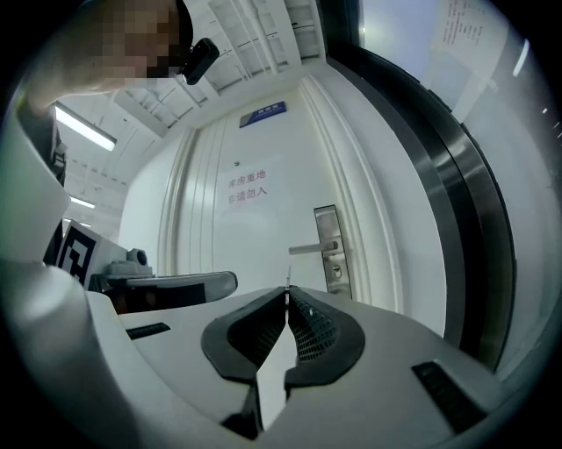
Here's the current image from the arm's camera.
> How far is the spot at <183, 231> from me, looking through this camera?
20.5 inches.
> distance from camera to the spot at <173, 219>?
20.7 inches.
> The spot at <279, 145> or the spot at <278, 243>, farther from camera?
The spot at <279, 145>.
